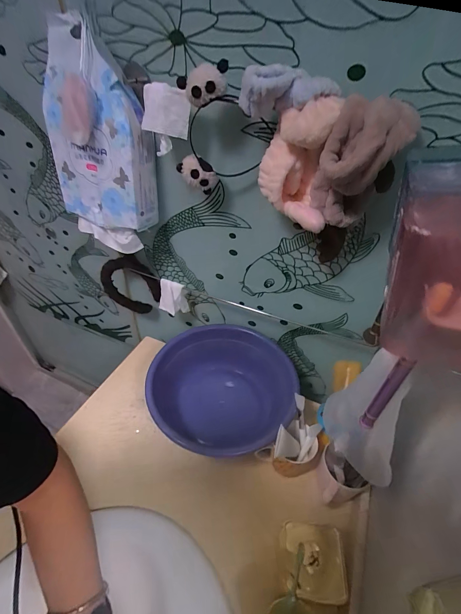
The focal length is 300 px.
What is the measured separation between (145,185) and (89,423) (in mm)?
532

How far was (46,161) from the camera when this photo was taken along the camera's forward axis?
74.6cm

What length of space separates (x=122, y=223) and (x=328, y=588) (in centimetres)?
70.2

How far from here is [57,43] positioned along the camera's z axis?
54.2 centimetres

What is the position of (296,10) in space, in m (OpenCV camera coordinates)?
(0.105, -0.477, 0.479)

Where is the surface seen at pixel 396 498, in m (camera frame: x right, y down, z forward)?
(0.289, 0.334, 0.520)

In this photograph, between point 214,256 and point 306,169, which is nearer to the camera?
point 306,169

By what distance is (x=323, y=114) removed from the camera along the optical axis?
0.372 metres

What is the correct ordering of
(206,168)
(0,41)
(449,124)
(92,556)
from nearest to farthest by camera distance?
(92,556), (449,124), (206,168), (0,41)

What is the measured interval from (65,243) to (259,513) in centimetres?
88.3

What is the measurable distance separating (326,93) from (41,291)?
1188mm

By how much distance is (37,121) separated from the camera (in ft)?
2.248

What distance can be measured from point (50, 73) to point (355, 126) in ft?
1.888

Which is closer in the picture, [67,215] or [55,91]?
[55,91]

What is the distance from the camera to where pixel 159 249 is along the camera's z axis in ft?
2.407

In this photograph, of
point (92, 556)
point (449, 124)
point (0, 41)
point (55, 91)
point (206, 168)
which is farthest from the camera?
point (0, 41)

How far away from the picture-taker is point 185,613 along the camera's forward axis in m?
0.423

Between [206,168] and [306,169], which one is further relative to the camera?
[206,168]

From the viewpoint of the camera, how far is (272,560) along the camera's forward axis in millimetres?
505

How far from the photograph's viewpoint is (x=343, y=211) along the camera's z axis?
0.448m

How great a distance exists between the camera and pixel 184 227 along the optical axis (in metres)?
0.661

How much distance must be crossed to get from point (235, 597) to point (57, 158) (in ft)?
2.840

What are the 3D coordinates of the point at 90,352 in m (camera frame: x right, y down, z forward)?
(-0.720, 0.234, 1.531)
